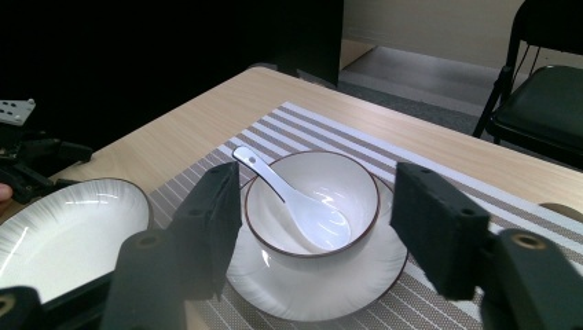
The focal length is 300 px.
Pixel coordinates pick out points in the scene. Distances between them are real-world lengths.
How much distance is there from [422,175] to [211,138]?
16.24 inches

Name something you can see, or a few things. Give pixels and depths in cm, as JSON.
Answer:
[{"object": "bowl", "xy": [344, 186], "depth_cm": 28.2}, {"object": "large plate", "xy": [62, 233], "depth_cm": 34.5}, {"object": "spoon", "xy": [296, 200], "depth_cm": 27.9}, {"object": "saucer", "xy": [323, 289], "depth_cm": 26.3}]

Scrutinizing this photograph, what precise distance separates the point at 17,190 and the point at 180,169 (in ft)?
0.59

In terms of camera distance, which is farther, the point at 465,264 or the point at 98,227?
the point at 98,227

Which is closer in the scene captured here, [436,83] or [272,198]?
[272,198]

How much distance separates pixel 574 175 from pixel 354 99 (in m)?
0.29

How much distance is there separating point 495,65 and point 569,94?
56.3 centimetres

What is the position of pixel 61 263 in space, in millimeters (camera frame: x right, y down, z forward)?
(-245, 106, 316)

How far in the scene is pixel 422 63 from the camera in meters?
1.89

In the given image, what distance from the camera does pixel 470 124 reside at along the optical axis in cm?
139.7

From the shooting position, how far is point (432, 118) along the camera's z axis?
146.8 centimetres

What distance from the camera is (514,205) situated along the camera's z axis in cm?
30.7

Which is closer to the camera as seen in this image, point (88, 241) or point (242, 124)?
point (88, 241)

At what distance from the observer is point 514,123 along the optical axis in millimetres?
752

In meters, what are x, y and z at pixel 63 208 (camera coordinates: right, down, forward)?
(-0.272, 0.053, 0.355)

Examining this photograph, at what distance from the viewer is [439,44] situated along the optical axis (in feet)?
4.55

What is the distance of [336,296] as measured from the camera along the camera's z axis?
0.833 ft

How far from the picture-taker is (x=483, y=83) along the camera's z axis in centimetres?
163.9
